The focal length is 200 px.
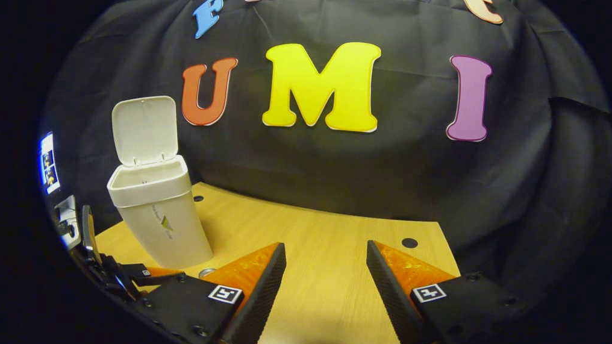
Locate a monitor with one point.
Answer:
(49, 163)

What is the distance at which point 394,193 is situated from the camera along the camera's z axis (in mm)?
602

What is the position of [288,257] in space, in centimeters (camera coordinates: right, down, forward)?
(-5.4, 27.6, 50.0)

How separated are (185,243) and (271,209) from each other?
40.0cm

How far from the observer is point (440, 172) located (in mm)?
512

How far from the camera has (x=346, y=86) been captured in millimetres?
500

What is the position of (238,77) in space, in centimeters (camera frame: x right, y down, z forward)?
(-25.6, -37.8, 59.0)

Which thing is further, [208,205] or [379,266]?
[208,205]

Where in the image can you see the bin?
(160,220)

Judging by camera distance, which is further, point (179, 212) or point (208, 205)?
point (208, 205)

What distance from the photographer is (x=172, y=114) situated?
43.0 centimetres

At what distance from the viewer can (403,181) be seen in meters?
0.568

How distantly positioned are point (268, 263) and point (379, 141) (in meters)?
0.508

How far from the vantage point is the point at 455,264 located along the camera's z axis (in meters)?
0.392

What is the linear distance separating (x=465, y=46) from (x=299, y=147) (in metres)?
0.694

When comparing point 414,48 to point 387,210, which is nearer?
point 414,48

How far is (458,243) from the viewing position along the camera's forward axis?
58.0 centimetres

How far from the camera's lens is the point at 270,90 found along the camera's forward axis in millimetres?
576

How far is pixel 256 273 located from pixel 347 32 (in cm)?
66.8
